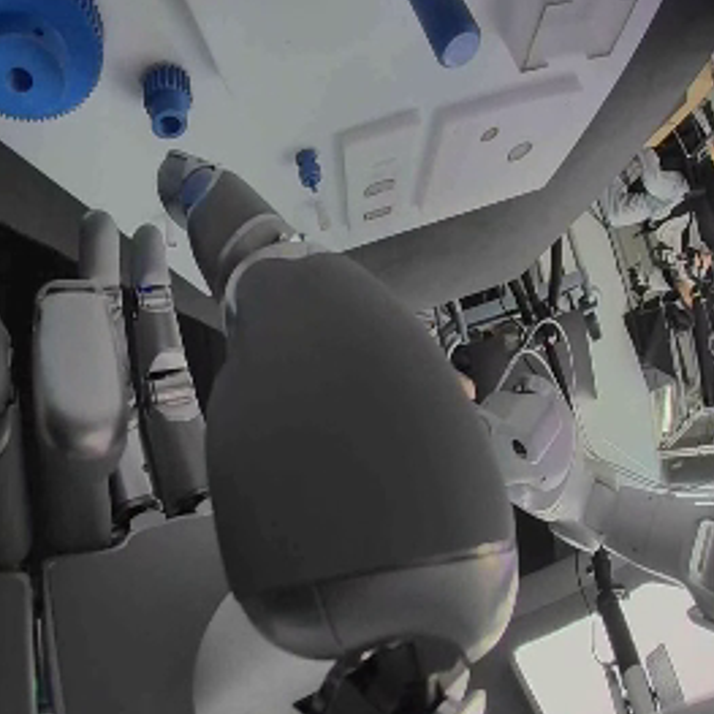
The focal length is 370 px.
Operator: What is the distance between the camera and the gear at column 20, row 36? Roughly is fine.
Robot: About 6 centimetres
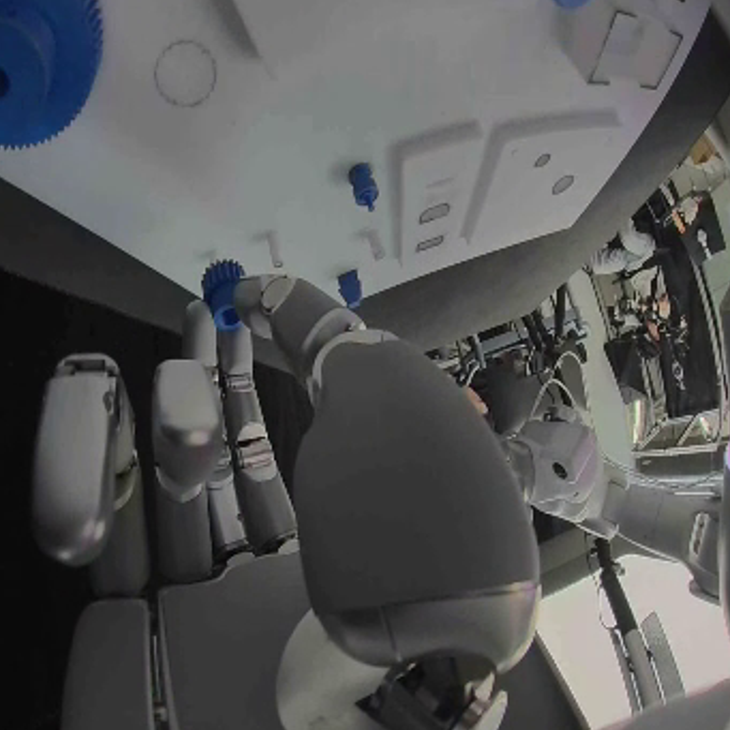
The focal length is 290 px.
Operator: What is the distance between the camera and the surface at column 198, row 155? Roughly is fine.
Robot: About 10 centimetres
